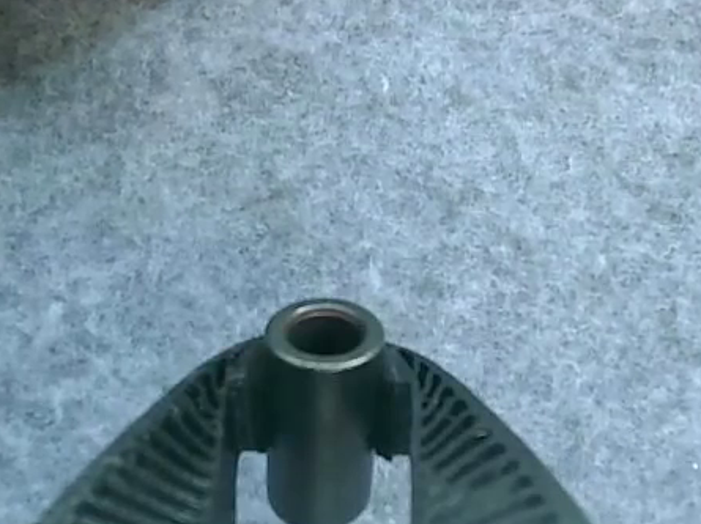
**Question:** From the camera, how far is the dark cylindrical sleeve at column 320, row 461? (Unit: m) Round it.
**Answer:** 0.11

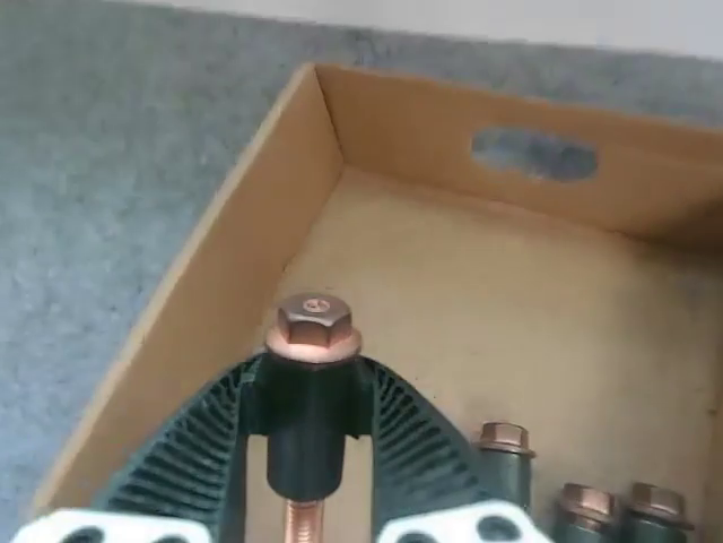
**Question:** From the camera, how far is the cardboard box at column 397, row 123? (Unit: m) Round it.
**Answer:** 0.23

